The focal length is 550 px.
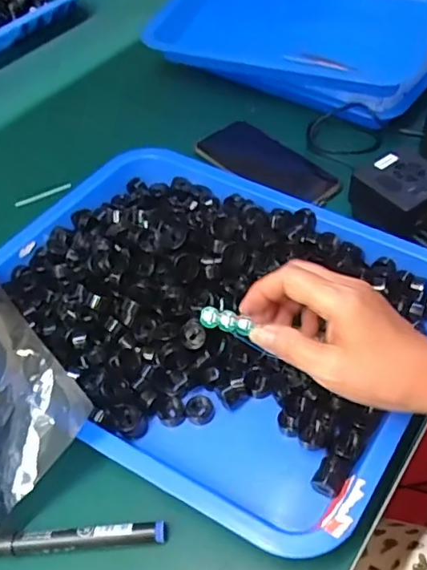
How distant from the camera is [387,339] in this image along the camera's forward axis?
0.326 m

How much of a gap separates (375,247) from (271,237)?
96 millimetres

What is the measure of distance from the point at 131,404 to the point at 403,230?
313 millimetres

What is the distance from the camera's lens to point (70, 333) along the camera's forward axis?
45.9cm

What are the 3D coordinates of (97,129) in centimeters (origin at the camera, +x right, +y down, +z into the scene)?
(-14.3, -19.3, 76.9)

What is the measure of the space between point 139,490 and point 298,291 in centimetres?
18.3

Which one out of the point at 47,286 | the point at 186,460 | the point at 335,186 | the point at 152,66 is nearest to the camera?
the point at 186,460

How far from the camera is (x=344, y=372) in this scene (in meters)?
0.327

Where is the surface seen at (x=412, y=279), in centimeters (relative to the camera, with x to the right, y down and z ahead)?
(18.0, -0.5, 48.7)

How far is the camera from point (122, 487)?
0.392 metres

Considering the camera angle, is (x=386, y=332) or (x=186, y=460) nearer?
(x=386, y=332)

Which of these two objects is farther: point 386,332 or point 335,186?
point 335,186

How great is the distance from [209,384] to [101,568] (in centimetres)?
15.1

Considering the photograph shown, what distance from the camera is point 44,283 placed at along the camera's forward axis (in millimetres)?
503

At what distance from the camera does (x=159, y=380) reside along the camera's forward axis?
1.444 feet

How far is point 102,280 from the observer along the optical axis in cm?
48.3

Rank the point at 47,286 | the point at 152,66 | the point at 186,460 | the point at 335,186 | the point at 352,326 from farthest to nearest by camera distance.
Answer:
the point at 152,66
the point at 335,186
the point at 47,286
the point at 186,460
the point at 352,326

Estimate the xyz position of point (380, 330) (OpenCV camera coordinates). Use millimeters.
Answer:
(102, 28, 327)

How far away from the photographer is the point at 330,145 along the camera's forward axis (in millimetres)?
652

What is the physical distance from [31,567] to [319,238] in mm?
356

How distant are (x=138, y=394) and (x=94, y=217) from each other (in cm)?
18.7

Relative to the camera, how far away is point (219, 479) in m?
0.404

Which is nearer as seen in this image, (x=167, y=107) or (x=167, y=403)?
(x=167, y=403)
